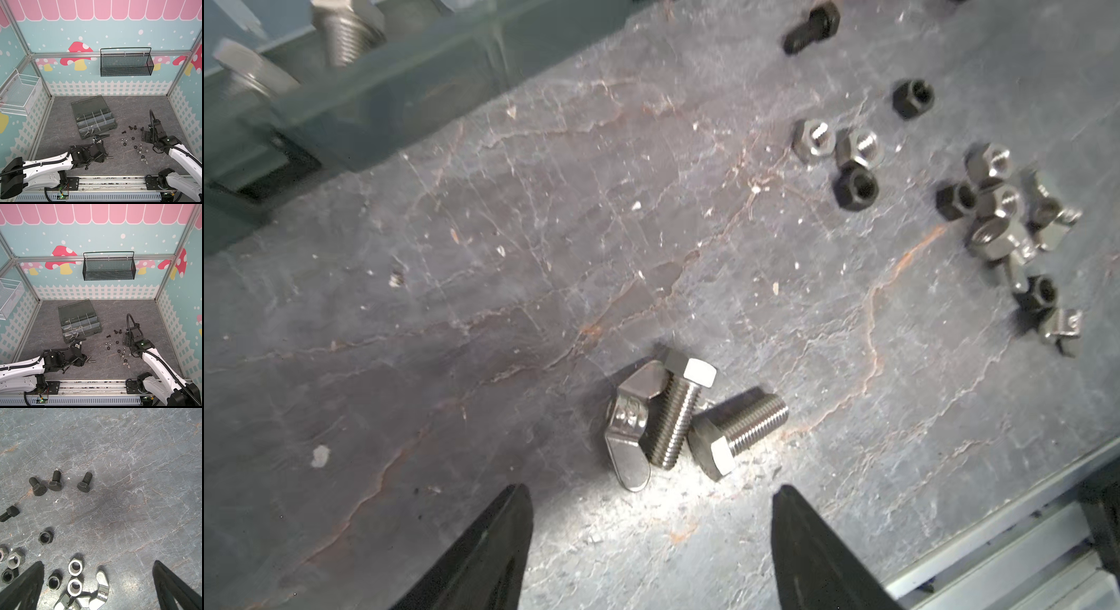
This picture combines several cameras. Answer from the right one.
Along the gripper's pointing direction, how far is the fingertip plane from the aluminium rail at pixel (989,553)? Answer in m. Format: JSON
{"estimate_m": 0.062}
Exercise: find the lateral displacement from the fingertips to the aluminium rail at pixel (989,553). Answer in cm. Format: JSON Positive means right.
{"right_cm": 20.5}
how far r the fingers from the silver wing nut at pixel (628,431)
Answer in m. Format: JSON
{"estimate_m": 0.064}
